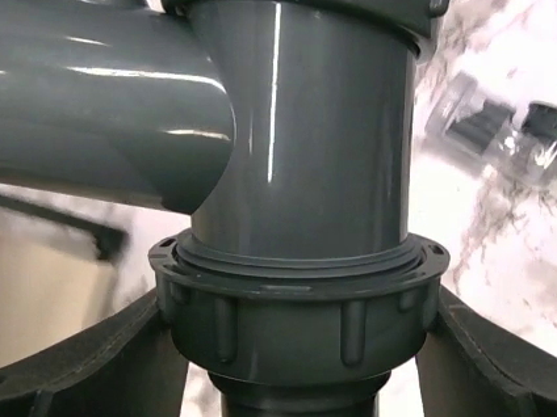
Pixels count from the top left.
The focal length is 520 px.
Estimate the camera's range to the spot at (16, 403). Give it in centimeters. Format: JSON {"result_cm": 6.4}
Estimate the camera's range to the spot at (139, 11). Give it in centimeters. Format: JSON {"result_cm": 10.5}
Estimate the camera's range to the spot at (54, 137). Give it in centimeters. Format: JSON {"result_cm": 10.0}
